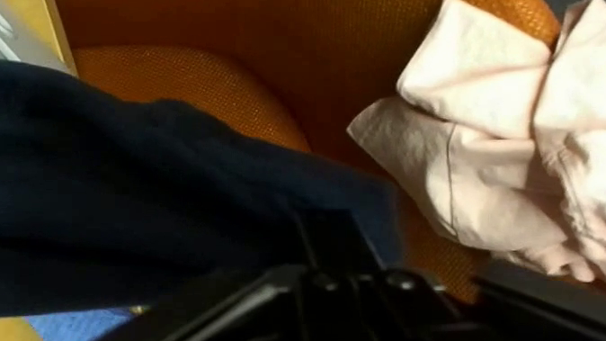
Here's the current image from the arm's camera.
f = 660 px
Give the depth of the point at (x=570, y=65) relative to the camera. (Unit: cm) 46 cm
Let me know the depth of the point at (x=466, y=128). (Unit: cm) 48 cm
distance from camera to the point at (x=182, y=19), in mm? 725 mm
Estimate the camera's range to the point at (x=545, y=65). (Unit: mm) 478 mm
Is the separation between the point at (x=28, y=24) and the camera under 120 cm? Yes
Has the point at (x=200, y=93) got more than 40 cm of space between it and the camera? Yes
